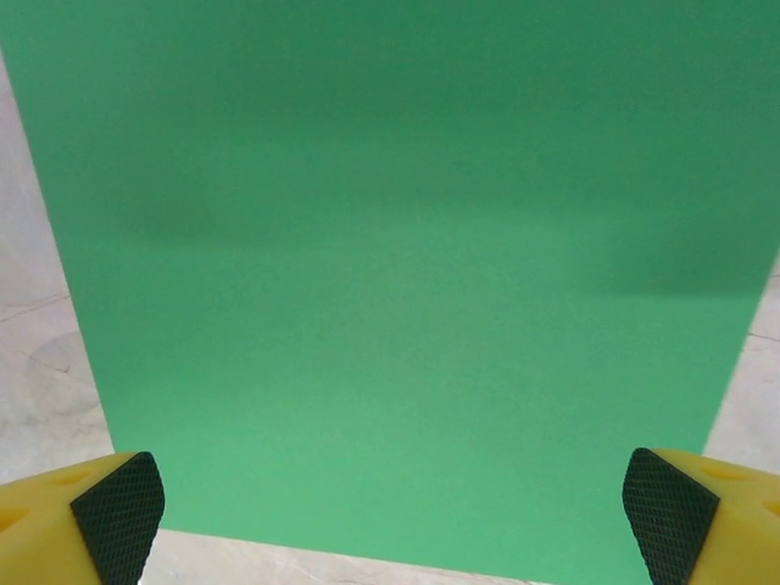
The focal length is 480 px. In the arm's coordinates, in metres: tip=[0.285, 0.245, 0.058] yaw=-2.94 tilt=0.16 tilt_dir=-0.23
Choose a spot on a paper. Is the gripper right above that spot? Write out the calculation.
Paper: pixel (402, 268)
Spot straight below the gripper: (414, 353)
Gap right in the picture ≈ -0.003 m
Gap up in the picture ≈ 0.026 m
Picture right, in the arm's axes = (cos(yaw), sin(yaw)) = (cos(-2.94), sin(-2.94)) = (-0.980, -0.200)
Picture up, in the arm's axes = (-sin(yaw), cos(yaw)) = (0.200, -0.980)
Move = gap right × picture right + gap up × picture up = -0.003 × (-0.980, -0.200) + 0.026 × (0.200, -0.980) = (0.008, -0.025) m
Goal = tip + move = (0.285, 0.245) + (0.008, -0.025) = (0.293, 0.220) m
Distance to move = √(0.008² + (-0.025)²) = 0.026 m
Lined up (within 0.02 m)? 0.026 ≥ 0.02, so no
